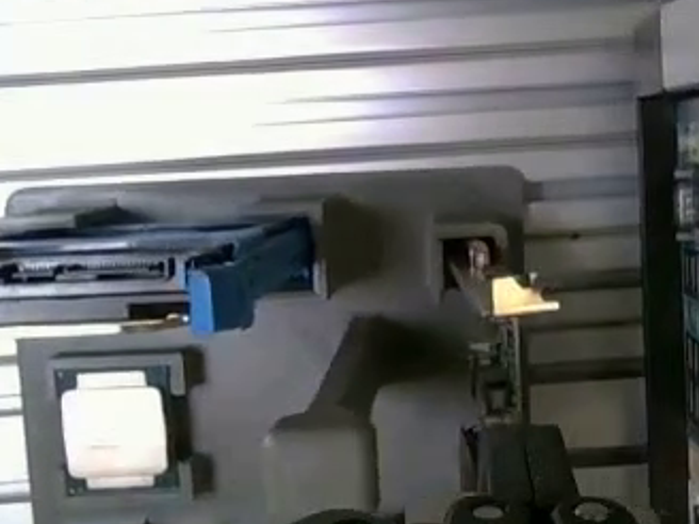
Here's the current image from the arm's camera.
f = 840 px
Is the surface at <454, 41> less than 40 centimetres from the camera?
yes
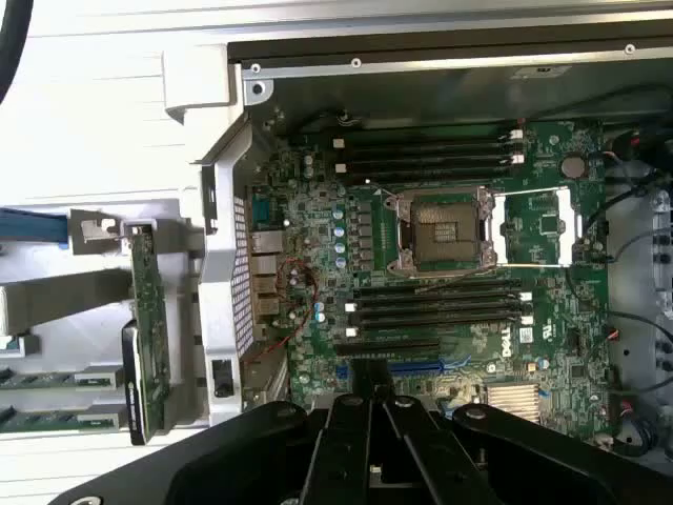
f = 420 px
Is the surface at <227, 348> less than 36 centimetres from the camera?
yes
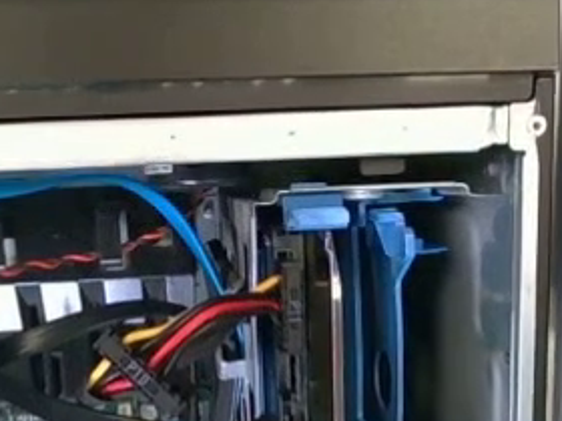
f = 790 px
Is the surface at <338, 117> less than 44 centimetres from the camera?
yes
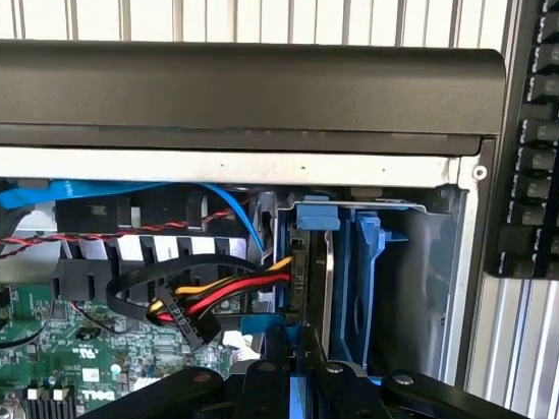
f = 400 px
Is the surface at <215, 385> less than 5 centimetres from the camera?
no
